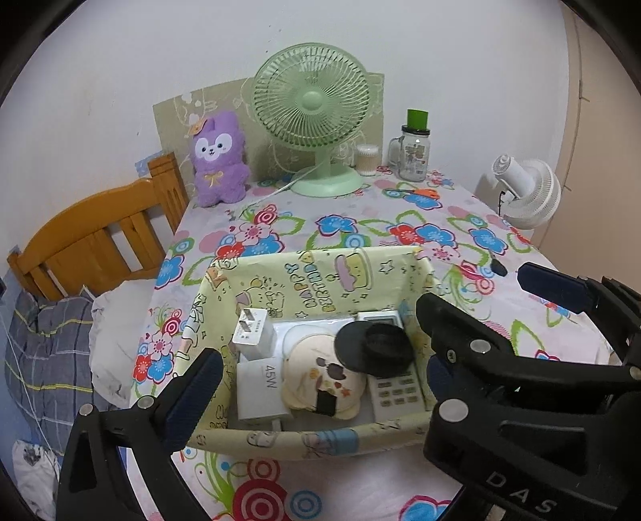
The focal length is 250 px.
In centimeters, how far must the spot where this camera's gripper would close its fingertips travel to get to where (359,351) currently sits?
8.8

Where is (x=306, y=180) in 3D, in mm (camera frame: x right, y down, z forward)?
(-37, -222, 522)

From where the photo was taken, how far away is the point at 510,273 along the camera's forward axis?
0.312m

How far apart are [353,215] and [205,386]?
0.400 metres

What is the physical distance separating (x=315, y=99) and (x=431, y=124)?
1.535 ft

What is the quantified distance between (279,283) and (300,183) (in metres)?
0.370

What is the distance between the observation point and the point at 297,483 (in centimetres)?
15.3

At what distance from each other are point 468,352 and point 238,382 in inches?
7.35

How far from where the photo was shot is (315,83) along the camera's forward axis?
311 millimetres

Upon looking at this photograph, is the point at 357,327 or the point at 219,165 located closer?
the point at 357,327

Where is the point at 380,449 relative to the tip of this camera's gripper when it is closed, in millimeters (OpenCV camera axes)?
(30, 54, -26)

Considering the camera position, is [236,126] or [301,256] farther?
[236,126]

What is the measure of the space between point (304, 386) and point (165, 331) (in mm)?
209

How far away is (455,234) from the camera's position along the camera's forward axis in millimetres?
388

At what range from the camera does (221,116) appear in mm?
444

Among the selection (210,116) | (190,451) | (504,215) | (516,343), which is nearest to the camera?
(190,451)

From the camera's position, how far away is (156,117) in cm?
40.0

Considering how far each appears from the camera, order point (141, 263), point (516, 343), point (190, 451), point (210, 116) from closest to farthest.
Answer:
point (190, 451)
point (516, 343)
point (210, 116)
point (141, 263)

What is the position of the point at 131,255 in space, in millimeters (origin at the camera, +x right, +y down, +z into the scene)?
(-605, -79, 604)

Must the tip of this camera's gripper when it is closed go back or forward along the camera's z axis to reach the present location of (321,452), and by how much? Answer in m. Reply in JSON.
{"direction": "back", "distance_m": 0.029}

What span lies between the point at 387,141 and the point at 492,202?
59.7cm

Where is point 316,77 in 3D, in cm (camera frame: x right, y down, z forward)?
(-1.0, -33.2, 30.4)

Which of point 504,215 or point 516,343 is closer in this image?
point 516,343

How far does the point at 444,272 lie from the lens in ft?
1.053

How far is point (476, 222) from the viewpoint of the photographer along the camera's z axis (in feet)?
1.373

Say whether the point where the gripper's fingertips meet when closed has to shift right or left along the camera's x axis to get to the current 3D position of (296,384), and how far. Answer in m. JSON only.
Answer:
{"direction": "left", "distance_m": 0.021}

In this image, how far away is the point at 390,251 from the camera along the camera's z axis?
21.1 centimetres
